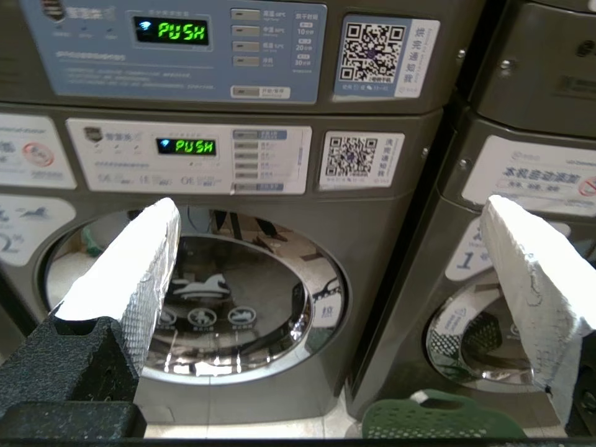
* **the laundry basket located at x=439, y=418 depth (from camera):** 991 mm
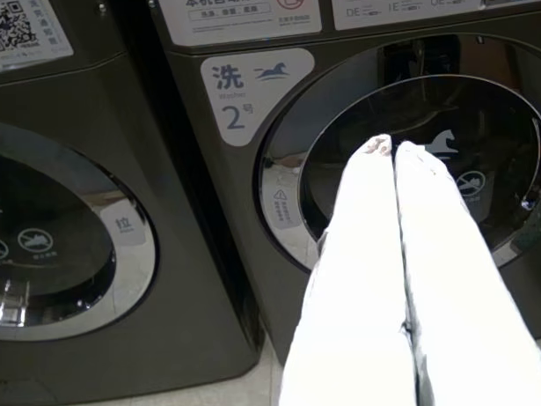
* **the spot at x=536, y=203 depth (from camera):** 972 mm
